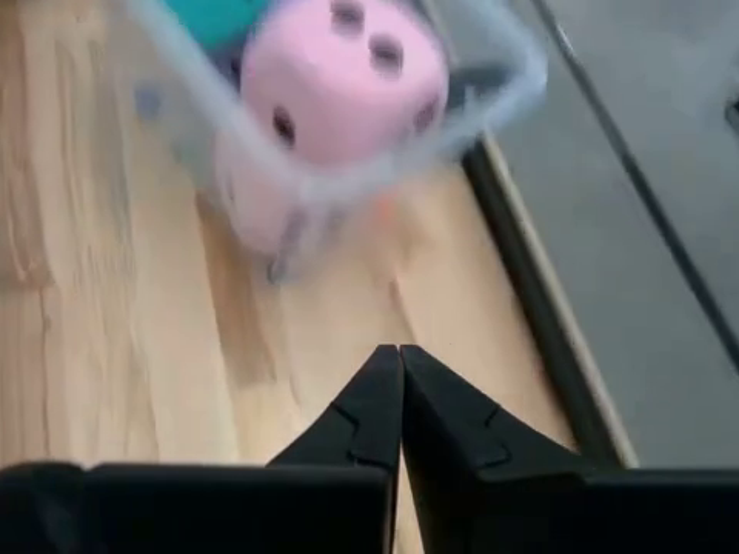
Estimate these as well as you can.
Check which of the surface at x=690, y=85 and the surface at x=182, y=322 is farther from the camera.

surface at x=690, y=85

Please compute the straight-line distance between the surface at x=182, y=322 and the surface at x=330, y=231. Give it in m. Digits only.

0.112

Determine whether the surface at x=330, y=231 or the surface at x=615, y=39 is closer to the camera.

surface at x=330, y=231

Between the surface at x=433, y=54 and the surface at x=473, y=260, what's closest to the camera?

surface at x=433, y=54

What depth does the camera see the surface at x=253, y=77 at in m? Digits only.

0.230

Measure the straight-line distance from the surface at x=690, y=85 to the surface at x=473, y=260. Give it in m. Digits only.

2.451

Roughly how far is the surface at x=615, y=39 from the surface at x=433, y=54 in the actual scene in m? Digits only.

2.463

